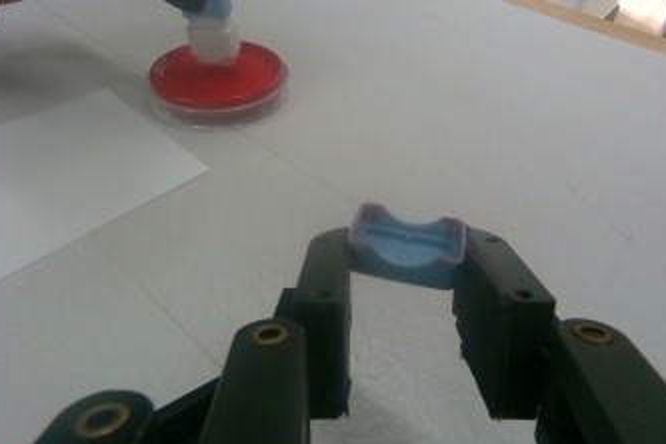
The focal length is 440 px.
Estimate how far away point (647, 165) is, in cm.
23.9
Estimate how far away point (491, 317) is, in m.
0.07
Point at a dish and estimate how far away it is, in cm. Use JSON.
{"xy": [219, 81], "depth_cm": 24.6}
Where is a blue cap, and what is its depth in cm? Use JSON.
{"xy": [407, 245], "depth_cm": 8.5}
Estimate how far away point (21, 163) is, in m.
0.21
